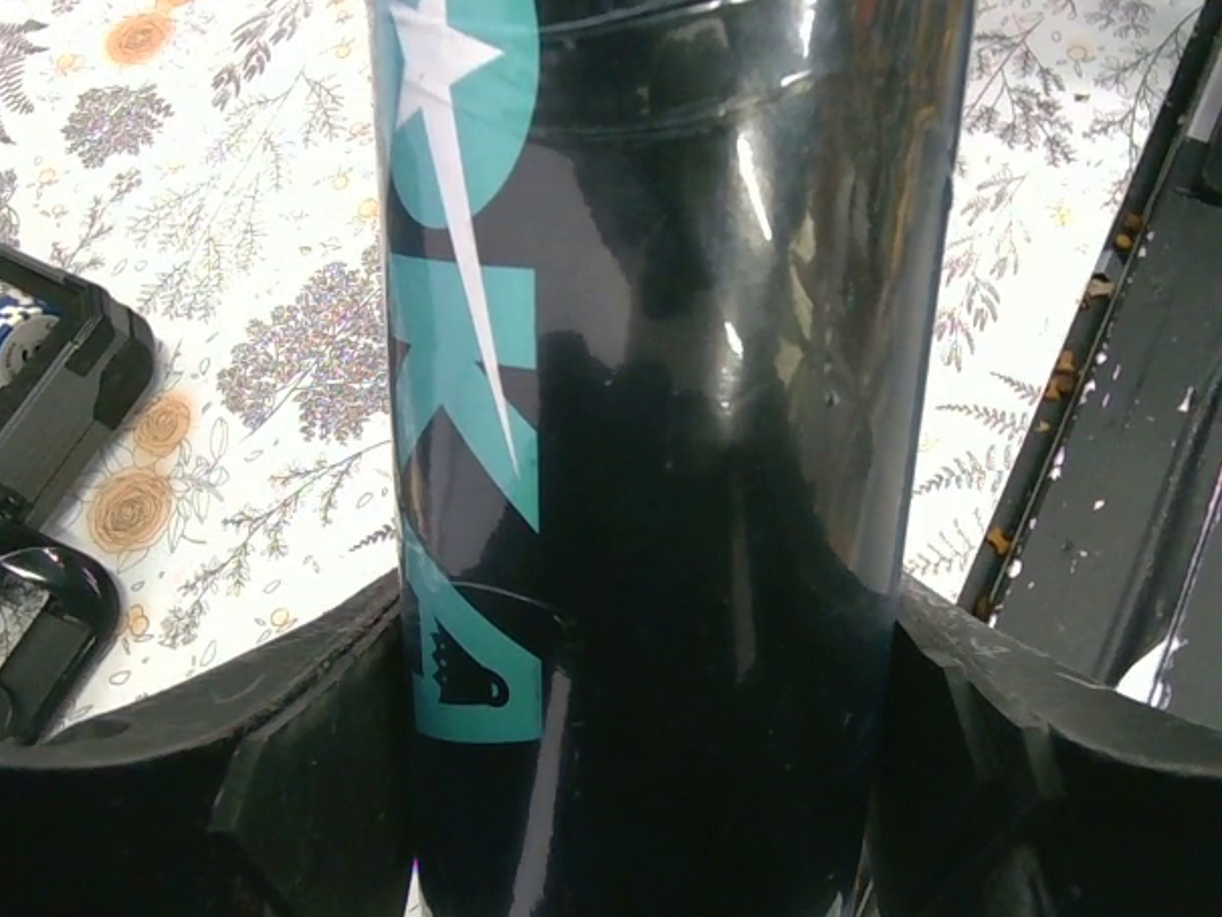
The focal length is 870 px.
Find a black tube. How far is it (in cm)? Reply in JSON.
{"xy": [673, 128], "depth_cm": 7.1}
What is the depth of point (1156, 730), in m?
0.072
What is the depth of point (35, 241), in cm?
44.3
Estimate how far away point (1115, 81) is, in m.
0.409
